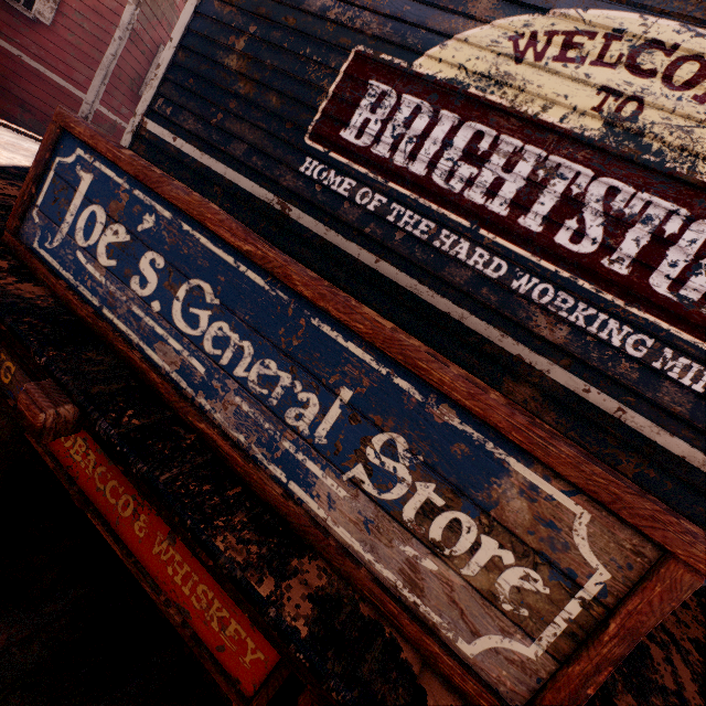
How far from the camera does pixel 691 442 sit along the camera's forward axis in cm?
257

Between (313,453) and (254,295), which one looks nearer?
(313,453)

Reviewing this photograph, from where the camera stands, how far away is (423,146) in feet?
11.0

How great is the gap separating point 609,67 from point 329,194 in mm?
2546

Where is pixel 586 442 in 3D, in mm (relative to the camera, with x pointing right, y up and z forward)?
(1843, -710, 2789)

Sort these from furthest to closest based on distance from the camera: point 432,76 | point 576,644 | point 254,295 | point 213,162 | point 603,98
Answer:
point 213,162, point 432,76, point 603,98, point 254,295, point 576,644

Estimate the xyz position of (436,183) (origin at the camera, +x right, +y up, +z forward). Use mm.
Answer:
(775, 1575, 3283)

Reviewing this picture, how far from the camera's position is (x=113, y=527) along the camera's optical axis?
1817 millimetres

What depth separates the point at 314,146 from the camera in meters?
3.74

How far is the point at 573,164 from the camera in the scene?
2902 millimetres

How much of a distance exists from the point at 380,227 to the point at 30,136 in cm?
455

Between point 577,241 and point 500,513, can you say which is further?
point 577,241

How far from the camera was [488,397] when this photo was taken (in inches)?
46.5

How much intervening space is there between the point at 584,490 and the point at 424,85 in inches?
148

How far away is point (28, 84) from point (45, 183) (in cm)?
959

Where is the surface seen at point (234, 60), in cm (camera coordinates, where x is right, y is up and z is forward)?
(-139, 345, 415)

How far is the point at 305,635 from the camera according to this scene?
1.11 metres

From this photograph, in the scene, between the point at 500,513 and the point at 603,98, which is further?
the point at 603,98

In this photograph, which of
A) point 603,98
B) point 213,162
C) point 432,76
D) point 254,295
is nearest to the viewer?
point 254,295

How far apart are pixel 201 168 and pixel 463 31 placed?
10.2 feet

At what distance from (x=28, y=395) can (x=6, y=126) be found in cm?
492

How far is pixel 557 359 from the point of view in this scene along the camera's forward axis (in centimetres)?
289

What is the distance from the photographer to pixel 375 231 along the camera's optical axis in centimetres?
347
